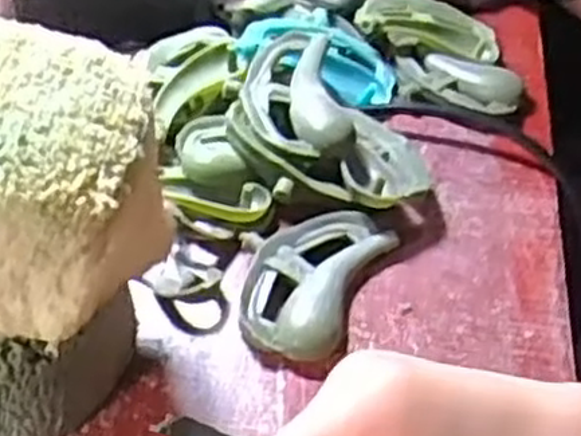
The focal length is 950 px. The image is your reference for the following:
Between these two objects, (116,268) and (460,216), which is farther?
(460,216)

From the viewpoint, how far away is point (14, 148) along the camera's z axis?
0.798 ft

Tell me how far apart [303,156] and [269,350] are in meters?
0.080

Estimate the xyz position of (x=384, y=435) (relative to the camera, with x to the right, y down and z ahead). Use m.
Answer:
(0.020, 0.047, 0.203)

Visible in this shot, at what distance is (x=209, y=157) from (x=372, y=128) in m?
0.067

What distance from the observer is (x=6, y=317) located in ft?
0.800

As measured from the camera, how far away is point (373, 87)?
407 millimetres

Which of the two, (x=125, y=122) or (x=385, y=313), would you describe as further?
(x=385, y=313)

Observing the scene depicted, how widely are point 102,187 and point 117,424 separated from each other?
0.278ft

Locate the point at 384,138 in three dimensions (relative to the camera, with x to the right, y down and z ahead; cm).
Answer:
(3.7, -3.1, 37.5)

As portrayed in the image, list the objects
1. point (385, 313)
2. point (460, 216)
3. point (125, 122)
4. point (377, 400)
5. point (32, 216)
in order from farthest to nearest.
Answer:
1. point (460, 216)
2. point (385, 313)
3. point (125, 122)
4. point (32, 216)
5. point (377, 400)

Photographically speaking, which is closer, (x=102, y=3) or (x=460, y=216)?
(x=460, y=216)

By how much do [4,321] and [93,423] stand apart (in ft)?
0.195

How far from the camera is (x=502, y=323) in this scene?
12.85 inches

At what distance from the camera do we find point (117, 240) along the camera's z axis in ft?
0.831

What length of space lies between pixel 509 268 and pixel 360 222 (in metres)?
0.057

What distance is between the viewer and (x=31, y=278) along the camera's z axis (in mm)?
242

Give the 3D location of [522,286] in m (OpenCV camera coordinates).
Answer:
(0.083, 0.025, 0.338)

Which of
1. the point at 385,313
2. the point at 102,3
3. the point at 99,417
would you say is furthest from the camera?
the point at 102,3

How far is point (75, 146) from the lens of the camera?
0.815ft

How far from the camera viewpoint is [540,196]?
0.372 meters

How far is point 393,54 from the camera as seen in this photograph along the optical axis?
0.420 metres

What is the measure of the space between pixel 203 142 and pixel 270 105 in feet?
0.097
